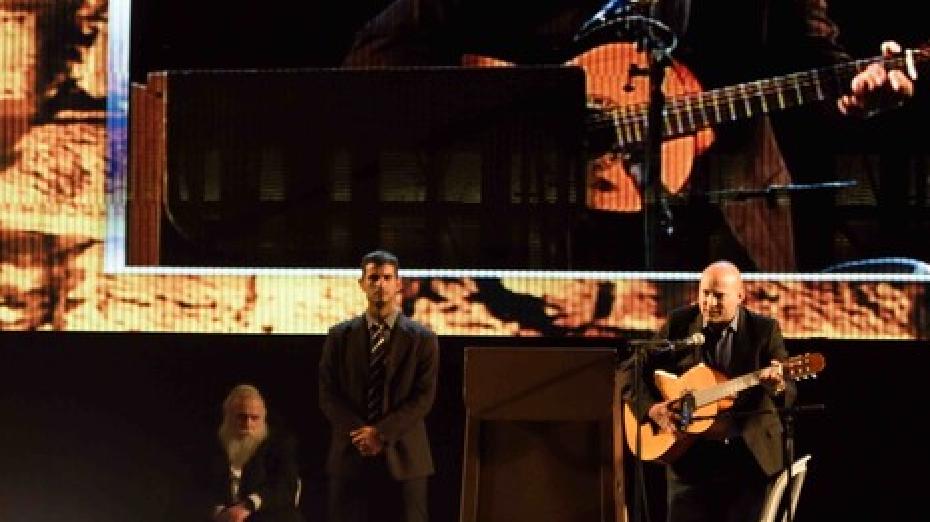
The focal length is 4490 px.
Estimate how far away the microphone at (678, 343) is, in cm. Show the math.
Edge pixels: (650, 349), (705, 339)
True span parallel to the image plane: about 17.4 cm
Apparent span = sqrt((705 - 650)^2 + (349 - 339)^2) = 56 px
Depth = focal length * true span / apparent span = 4490 * 17.4 / 56 = 1395.1 cm
